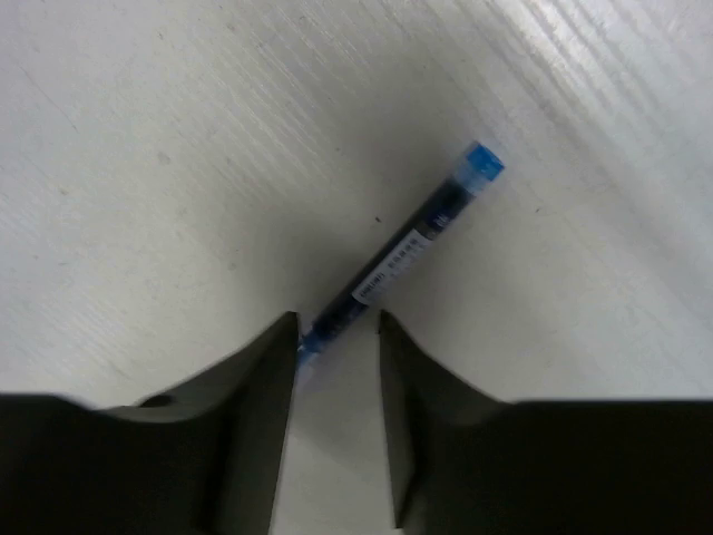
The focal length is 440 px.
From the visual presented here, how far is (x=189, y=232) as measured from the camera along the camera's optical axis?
0.15 meters

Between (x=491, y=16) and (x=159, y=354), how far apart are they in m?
0.16

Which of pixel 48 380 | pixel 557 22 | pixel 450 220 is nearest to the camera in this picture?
pixel 557 22

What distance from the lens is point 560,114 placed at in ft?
0.36

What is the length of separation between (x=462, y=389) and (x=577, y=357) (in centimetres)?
7.7

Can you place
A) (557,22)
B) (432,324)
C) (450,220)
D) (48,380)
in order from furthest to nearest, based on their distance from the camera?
(48,380), (432,324), (450,220), (557,22)

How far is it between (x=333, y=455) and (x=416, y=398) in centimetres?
11.9

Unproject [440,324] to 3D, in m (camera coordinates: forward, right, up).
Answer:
(0.144, 0.028, -0.017)

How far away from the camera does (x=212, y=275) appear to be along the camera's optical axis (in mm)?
152

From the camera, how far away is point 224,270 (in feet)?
0.49

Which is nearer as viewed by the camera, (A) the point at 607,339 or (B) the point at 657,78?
(B) the point at 657,78

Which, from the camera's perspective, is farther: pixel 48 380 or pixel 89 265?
pixel 48 380

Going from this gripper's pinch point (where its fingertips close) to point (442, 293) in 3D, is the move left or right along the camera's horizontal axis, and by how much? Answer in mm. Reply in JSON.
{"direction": "right", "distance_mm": 34}

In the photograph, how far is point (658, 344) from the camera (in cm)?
13.3

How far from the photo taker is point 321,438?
17.9cm

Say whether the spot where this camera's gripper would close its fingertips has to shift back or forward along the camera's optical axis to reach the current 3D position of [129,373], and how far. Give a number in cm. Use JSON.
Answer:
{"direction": "forward", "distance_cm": 3.4}

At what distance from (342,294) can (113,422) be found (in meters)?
0.11

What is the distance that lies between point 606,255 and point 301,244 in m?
0.09

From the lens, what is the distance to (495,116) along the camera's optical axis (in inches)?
4.44

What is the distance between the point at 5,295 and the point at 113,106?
0.10 m

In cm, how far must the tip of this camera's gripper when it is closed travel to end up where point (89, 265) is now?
9.6

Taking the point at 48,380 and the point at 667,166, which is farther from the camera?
the point at 48,380

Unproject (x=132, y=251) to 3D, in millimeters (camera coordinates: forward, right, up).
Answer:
(154, -80, 8)

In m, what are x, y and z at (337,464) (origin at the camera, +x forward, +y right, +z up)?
(0.185, -0.008, -0.081)

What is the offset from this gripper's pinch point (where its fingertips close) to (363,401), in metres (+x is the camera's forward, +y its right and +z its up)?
(0.017, 0.009, -0.032)

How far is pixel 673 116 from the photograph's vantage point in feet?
0.34

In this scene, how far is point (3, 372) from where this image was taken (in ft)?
0.66
